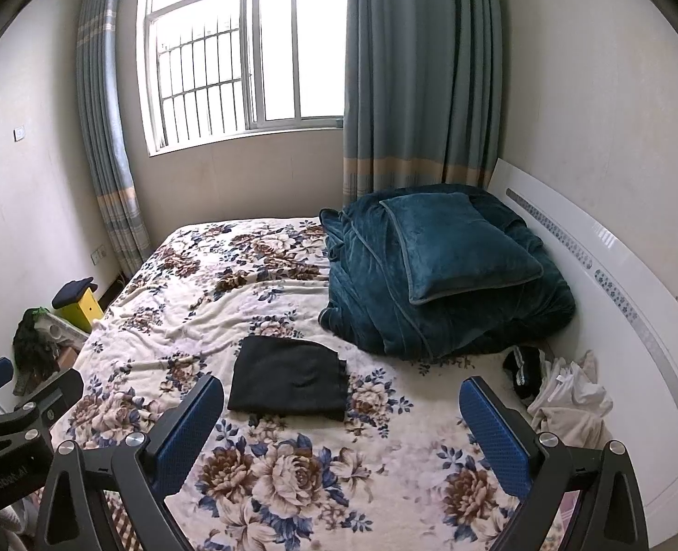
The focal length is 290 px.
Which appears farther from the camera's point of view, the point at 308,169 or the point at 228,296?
the point at 308,169

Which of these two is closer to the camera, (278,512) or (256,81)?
(278,512)

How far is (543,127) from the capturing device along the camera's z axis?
2.918 feet

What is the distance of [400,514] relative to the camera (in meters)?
0.451

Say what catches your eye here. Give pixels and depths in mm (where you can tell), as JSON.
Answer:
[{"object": "pillow", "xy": [440, 278], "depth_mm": 711}, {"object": "white headboard", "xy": [630, 306]}]

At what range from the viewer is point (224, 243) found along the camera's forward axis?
4.475 feet

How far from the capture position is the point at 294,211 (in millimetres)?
1782

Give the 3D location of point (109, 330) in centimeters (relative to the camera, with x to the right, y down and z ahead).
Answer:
(-93.9, 20.4, 87.0)

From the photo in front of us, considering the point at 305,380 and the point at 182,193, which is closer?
the point at 305,380

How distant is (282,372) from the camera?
745 millimetres

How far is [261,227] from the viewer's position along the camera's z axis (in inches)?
58.43

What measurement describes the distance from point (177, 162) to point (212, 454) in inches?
69.03

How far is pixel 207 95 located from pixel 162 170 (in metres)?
0.602

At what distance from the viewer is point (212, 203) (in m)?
1.750

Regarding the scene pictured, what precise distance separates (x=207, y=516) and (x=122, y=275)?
217.6 cm

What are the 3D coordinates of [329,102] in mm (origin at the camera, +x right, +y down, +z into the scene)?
(-59, -1065, 1523)

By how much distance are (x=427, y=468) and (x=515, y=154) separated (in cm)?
143.9

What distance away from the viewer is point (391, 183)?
5.136 feet
